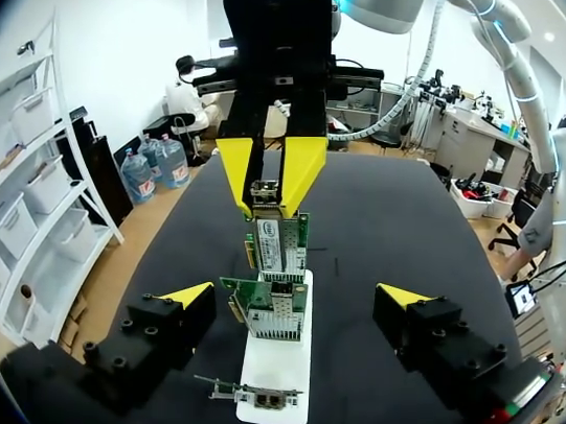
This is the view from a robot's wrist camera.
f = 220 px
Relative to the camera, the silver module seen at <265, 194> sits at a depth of 0.4 ft.
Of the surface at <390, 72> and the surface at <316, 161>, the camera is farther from the surface at <390, 72>.
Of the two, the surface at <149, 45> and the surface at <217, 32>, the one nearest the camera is the surface at <149, 45>.
